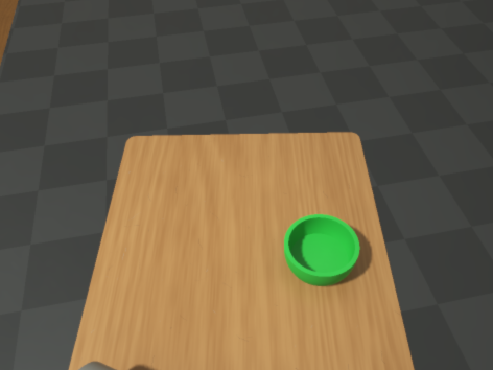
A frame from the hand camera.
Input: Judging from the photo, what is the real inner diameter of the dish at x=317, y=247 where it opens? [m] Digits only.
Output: 0.05
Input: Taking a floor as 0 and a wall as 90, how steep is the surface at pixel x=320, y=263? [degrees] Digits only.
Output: 0
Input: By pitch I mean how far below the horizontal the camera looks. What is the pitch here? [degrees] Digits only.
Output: 48
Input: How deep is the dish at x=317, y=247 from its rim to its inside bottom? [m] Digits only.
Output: 0.02
